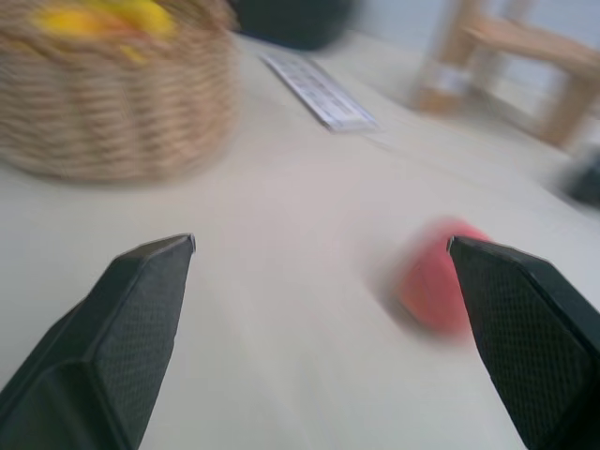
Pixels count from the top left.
the spot at (564, 322) z-depth: 60 mm.
the spot at (534, 336) z-depth: 66 mm.
the spot at (94, 333) z-depth: 57 mm.
the spot at (532, 299) z-depth: 67 mm.
the spot at (173, 277) z-depth: 87 mm.
the spot at (495, 337) z-depth: 78 mm.
the spot at (534, 336) to the spot at (531, 394) straight line: 11 mm.
